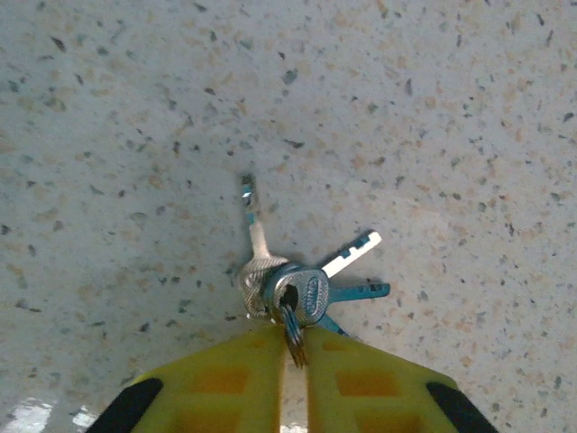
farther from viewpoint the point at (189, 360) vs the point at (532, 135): point at (532, 135)
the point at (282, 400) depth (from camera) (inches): 3.8
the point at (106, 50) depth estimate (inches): 3.0
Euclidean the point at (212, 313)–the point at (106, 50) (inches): 2.6
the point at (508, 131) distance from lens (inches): 4.2
